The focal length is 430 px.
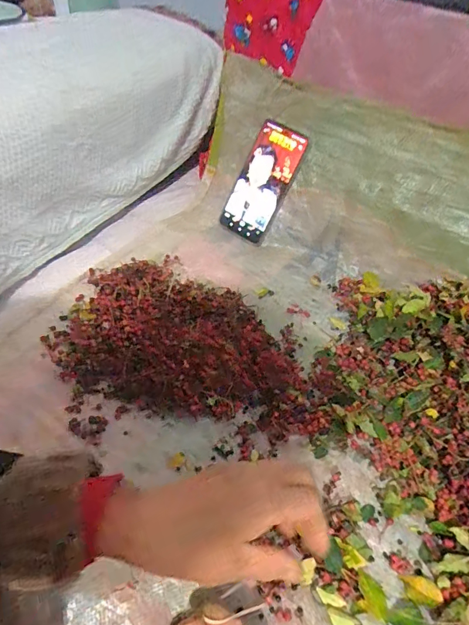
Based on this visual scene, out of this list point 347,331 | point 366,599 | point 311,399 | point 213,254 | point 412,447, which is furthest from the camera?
point 213,254

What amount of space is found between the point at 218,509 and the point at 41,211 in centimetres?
39.4

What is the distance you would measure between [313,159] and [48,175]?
0.33 metres

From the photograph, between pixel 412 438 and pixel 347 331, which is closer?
pixel 412 438

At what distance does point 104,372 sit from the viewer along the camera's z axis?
1.413 ft

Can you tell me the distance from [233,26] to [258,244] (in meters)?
0.29

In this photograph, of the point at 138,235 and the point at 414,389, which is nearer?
the point at 414,389

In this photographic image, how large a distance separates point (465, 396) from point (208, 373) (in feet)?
0.79

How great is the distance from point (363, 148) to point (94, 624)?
55.7cm

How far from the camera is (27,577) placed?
22.9 cm

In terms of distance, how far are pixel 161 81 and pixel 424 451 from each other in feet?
1.83

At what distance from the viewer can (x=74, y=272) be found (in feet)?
1.77

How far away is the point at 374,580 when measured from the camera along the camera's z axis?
1.092 feet

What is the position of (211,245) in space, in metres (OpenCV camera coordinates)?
(-0.033, -0.095, 0.601)

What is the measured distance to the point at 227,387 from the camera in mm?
429

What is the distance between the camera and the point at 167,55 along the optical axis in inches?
23.43

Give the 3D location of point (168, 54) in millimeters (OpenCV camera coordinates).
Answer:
(-92, -361, 596)

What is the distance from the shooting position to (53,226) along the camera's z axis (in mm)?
511

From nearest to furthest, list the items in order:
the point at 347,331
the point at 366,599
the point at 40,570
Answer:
the point at 40,570
the point at 366,599
the point at 347,331

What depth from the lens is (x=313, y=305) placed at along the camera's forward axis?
1.827 feet

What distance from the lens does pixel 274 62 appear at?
58.3cm

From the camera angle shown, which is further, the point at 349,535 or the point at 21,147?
the point at 21,147

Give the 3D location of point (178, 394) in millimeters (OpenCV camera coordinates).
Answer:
(-56, 82, 423)
